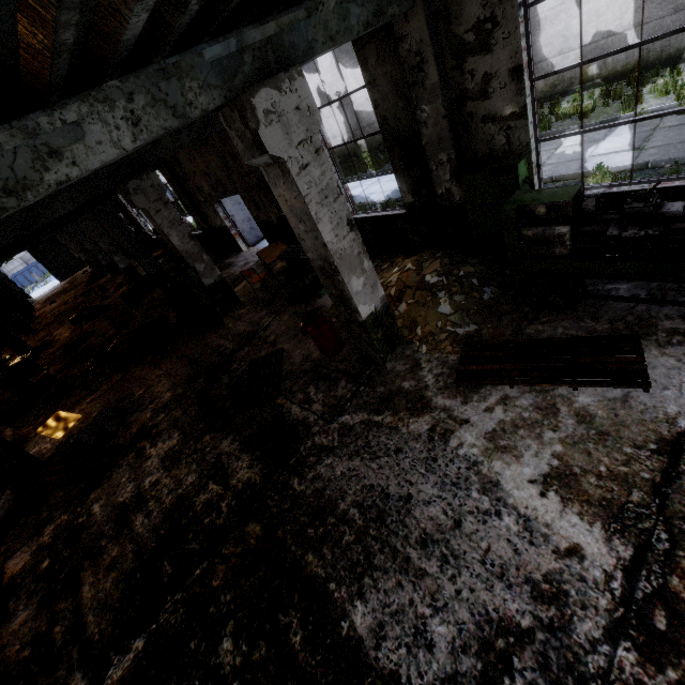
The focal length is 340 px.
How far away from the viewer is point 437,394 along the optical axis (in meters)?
4.69

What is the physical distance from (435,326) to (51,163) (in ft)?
16.0

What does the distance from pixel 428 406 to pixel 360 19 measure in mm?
4740

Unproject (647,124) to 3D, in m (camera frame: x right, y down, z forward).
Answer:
(7.21, -5.16, 8.11)

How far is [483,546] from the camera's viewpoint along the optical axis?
318 cm

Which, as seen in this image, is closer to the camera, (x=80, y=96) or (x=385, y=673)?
(x=80, y=96)

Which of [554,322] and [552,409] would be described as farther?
[554,322]

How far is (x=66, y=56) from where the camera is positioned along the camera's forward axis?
2.26m

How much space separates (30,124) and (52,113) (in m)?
0.16

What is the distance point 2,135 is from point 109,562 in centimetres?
535

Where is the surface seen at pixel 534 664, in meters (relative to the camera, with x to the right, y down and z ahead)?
(1.41, 2.35, 2.51)

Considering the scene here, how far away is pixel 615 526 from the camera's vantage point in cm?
289

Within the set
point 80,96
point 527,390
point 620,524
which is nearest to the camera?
point 80,96

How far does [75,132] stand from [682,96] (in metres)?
11.4

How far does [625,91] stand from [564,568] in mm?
13602

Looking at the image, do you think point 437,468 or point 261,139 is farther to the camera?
point 437,468

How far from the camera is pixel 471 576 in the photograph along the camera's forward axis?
3.05 meters

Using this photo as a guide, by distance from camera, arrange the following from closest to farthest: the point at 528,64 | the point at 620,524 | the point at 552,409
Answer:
the point at 620,524
the point at 552,409
the point at 528,64

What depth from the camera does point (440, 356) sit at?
5.18 meters

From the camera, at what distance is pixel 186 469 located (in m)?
5.70

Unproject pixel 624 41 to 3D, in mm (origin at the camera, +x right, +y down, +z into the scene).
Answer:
(8556, -9141, 10391)

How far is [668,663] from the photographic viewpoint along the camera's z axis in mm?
2268

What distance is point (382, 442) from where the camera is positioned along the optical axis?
4480 mm
